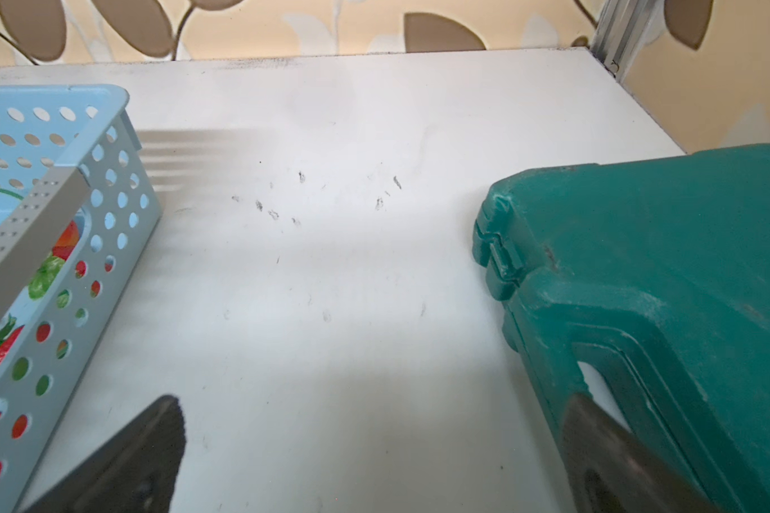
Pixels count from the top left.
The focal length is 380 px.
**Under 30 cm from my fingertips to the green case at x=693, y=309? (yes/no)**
yes

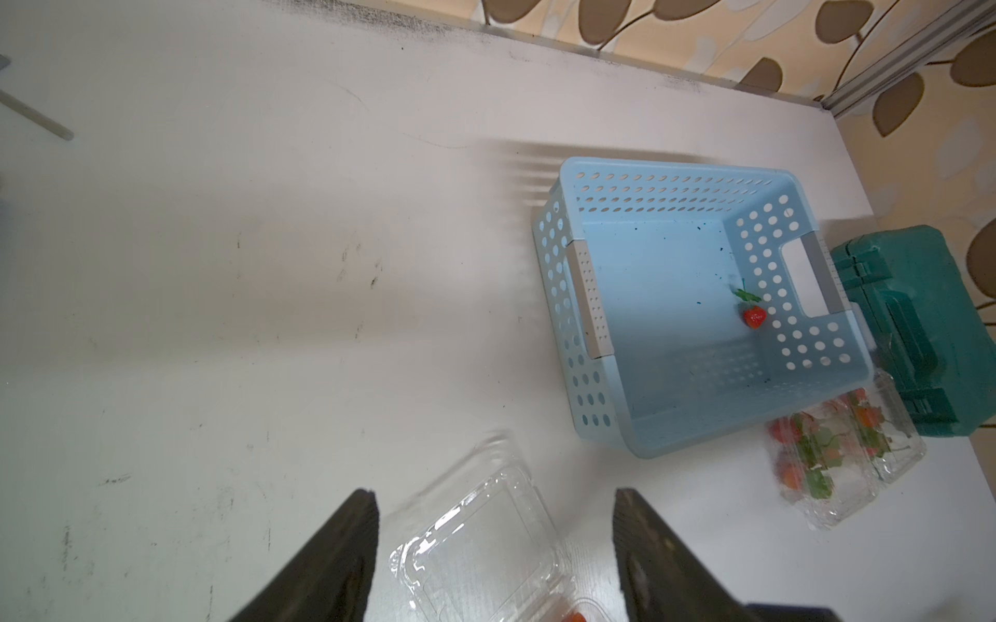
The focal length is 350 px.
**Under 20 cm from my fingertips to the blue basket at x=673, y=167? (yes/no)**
no

